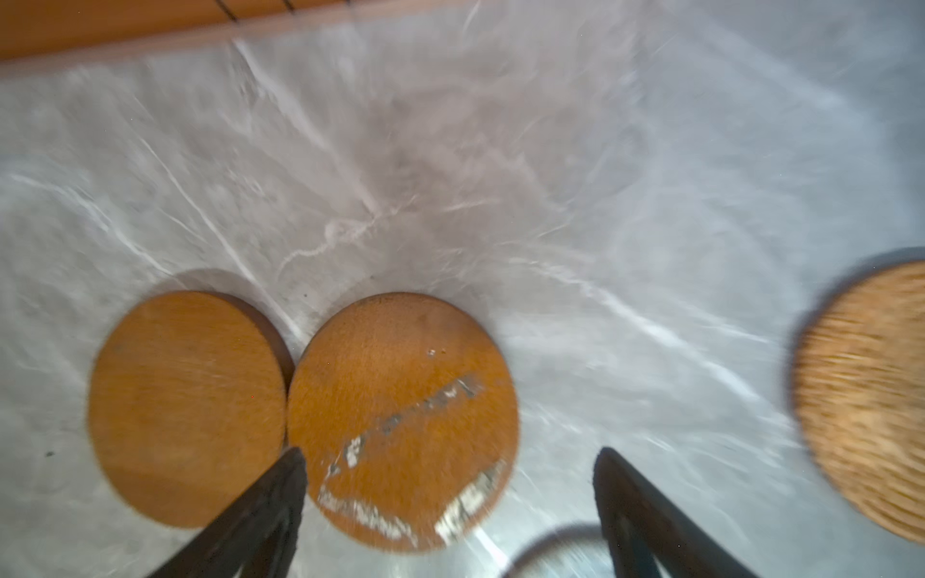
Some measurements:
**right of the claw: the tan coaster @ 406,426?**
no

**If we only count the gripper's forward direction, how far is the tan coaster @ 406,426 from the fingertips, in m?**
0.043 m or so.

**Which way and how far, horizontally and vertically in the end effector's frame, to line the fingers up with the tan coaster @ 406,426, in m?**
Move 0.019 m to the left and 0.032 m down.

